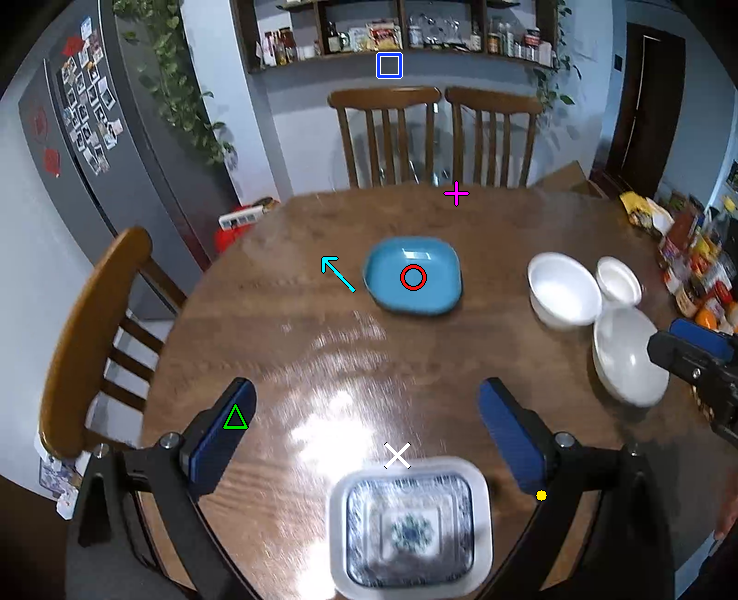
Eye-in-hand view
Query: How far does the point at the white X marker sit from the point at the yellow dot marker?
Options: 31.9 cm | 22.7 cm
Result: 22.7 cm
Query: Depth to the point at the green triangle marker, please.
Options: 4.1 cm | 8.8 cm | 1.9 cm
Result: 8.8 cm
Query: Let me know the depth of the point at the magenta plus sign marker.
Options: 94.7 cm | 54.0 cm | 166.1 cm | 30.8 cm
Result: 54.0 cm
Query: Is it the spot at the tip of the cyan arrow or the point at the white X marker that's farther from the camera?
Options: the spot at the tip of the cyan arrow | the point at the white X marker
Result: the spot at the tip of the cyan arrow
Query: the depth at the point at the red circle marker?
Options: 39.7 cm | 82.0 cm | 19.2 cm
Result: 39.7 cm
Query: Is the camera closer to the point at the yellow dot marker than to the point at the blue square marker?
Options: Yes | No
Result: Yes
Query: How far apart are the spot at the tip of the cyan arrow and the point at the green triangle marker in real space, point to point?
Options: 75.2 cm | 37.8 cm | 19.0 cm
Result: 37.8 cm
